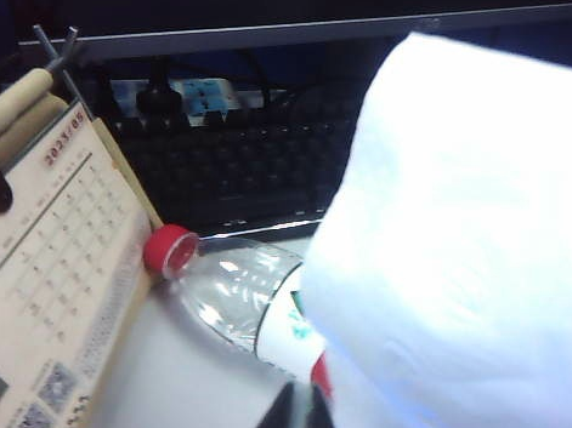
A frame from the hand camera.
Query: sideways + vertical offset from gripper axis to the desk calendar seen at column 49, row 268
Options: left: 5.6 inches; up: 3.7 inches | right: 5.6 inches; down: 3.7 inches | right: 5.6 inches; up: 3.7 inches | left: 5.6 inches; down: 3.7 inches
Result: left: 5.6 inches; down: 3.7 inches
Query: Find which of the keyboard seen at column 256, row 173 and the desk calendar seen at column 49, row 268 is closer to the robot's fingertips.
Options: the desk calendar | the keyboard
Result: the desk calendar
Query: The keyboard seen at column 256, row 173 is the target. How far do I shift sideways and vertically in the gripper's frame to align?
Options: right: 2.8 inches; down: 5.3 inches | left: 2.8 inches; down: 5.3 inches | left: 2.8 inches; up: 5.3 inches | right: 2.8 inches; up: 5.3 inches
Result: left: 2.8 inches; down: 5.3 inches
